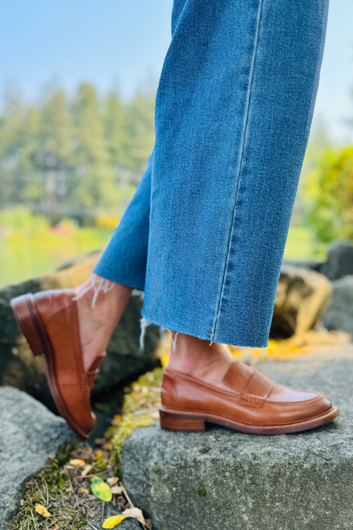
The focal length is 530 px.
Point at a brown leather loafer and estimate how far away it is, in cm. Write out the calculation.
Pixel: (241, 403)
Endpoints: (163, 398), (337, 411)
Size in the image = √((337 - 163)² + (411 - 398)²) = 174 px
True size ≈ 25.7 cm
Distance = focal length × true size / size in the image = 530 × 25.7 / 174 = 78.3 cm
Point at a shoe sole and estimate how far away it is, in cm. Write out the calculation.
Pixel: (204, 417)
Endpoints: (161, 421), (331, 421)
Size in the image = 331 - 161 = 170 px
True size ≈ 25.4 cm
Distance = focal length × true size / size in the image = 530 × 25.4 / 170 = 79.2 cm
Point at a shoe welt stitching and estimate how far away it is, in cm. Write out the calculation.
Pixel: (260, 427)
Endpoints: (162, 411), (335, 411)
Size in the image = 335 - 162 = 173 px
True size ≈ 26.2 cm
Distance = focal length × true size / size in the image = 530 × 26.2 / 173 = 80.3 cm
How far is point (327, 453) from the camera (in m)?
0.694
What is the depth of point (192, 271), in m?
0.691
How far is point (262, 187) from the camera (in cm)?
66.3
